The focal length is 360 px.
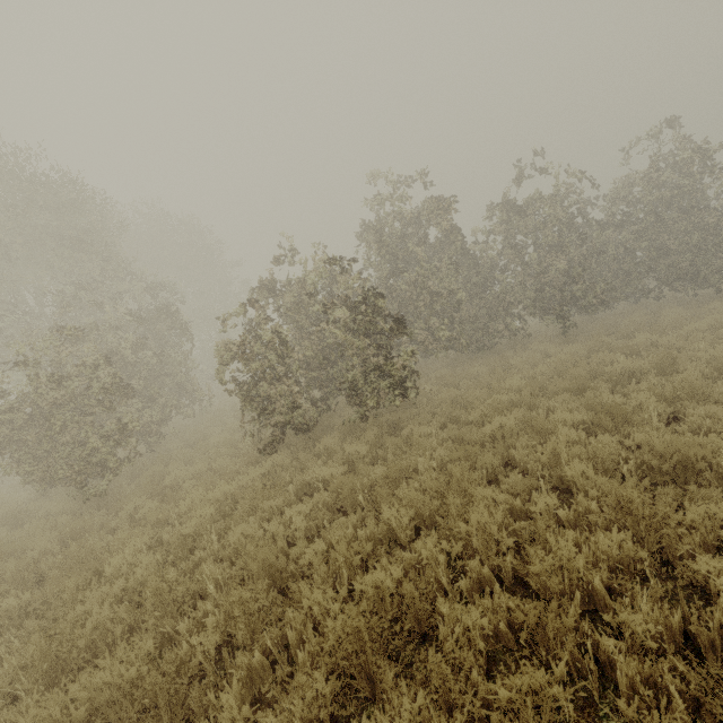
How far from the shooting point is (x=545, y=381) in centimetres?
921

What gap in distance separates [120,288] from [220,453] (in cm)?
806

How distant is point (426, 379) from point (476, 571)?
9619mm

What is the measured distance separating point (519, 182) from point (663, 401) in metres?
10.5

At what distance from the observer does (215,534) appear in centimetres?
624

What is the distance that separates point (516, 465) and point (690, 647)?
349 centimetres

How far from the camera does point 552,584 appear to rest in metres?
3.46

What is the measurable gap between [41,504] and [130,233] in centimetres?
2410

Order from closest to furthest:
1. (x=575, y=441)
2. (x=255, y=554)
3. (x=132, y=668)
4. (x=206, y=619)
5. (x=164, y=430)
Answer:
(x=132, y=668), (x=206, y=619), (x=255, y=554), (x=575, y=441), (x=164, y=430)

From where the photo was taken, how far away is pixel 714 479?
4.53 metres

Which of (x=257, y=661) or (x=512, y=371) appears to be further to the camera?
(x=512, y=371)

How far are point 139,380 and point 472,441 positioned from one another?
38.7ft

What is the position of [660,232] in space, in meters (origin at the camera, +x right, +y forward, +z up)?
(11.86, 14.35, 5.14)

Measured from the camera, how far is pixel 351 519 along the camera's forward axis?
18.2 feet

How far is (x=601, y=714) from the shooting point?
8.70 ft

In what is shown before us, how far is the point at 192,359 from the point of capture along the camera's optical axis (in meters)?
16.0

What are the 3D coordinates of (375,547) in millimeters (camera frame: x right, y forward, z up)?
(198, 5074, -2608)

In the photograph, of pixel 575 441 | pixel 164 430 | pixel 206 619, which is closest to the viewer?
pixel 206 619

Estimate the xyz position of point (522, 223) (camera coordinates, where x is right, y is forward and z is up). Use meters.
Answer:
(6.07, 13.62, 5.22)

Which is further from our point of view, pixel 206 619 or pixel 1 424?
pixel 1 424

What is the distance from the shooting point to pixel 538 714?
275 centimetres

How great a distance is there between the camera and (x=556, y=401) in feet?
26.4
